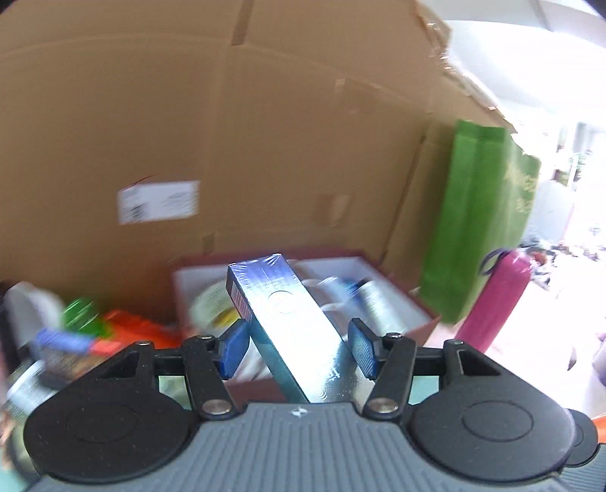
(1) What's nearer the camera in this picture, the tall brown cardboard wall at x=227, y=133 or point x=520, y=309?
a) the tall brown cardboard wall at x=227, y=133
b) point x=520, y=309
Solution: a) the tall brown cardboard wall at x=227, y=133
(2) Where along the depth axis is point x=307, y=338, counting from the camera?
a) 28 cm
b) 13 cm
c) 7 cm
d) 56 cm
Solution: b) 13 cm
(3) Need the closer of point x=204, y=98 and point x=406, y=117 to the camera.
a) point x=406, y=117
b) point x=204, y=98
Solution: b) point x=204, y=98
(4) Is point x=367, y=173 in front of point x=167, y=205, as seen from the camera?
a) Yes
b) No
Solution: b) No
